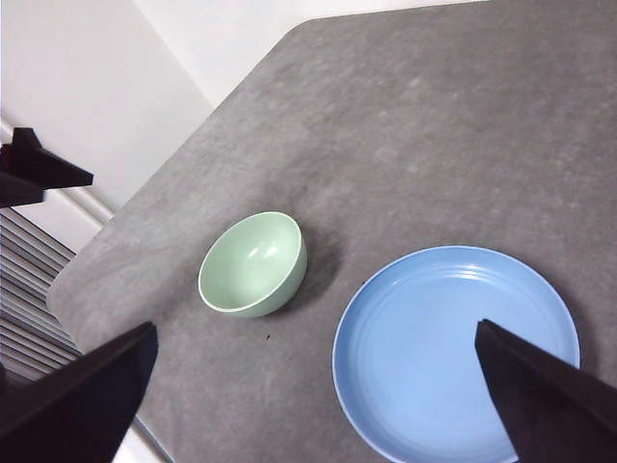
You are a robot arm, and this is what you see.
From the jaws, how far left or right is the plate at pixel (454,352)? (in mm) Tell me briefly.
Roughly 119 millimeters to the right.
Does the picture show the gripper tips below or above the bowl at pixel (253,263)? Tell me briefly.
In the picture, the gripper tips are below the bowl at pixel (253,263).
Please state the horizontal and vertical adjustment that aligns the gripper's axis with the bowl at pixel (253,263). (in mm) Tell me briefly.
Go 82 millimeters to the left and 173 millimeters down.
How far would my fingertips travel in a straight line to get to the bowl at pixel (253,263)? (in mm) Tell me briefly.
449 millimeters in a straight line.
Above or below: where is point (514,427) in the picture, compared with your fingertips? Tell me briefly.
Point (514,427) appears below the fingertips in the picture.
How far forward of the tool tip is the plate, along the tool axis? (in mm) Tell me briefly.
Estimated 207 millimeters.
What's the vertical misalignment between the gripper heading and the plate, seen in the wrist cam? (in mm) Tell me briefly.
Estimate: 162 millimeters down.
